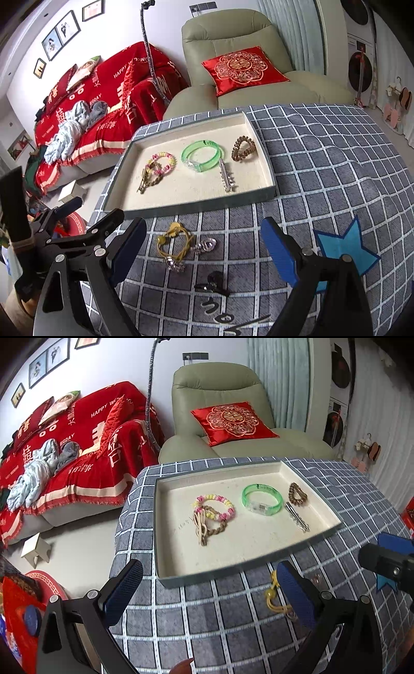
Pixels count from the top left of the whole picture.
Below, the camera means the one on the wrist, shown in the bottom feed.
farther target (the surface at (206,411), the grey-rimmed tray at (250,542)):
surface at (206,411)
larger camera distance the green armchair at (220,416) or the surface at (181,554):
green armchair at (220,416)
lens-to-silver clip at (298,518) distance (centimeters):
23.8
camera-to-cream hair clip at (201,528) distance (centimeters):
22.8
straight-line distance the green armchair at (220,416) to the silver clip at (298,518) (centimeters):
81.1
